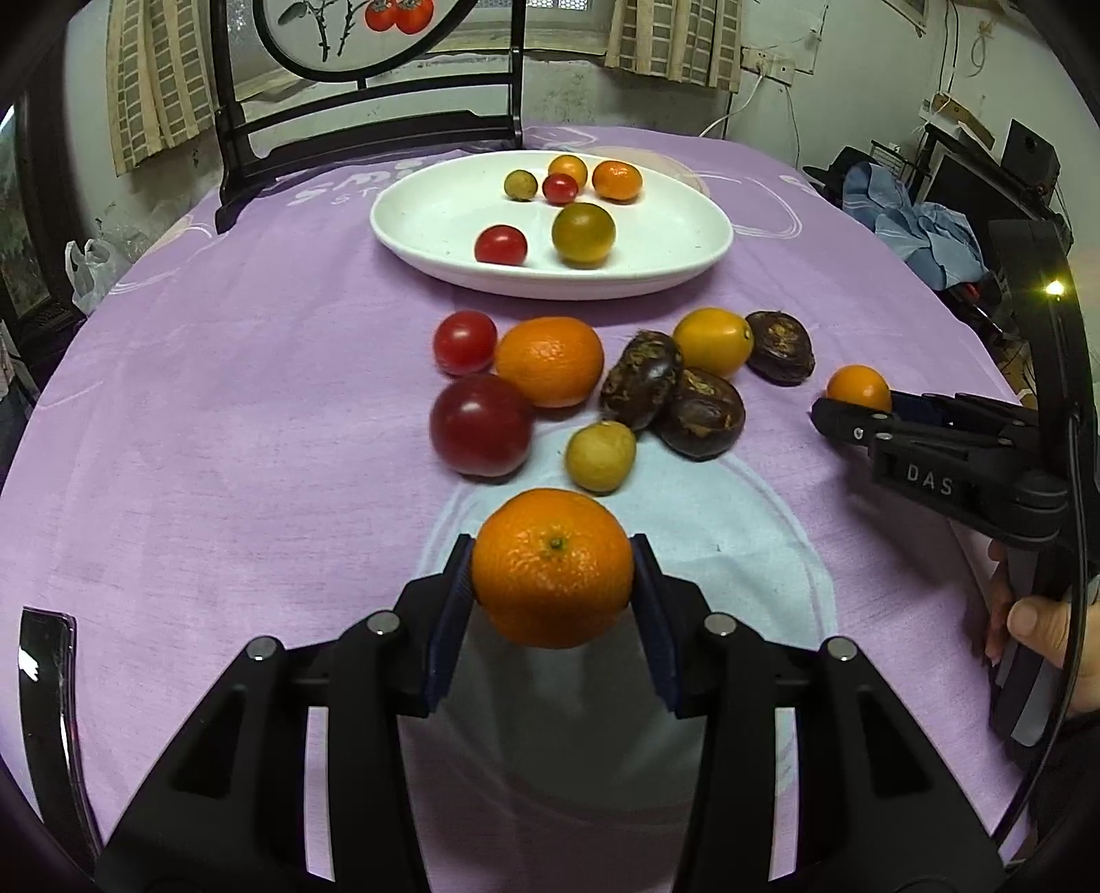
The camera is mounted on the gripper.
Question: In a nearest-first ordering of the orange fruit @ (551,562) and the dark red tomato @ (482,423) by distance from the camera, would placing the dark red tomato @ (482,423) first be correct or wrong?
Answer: Wrong.

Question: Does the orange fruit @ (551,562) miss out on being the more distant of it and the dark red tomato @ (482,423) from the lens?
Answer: Yes.

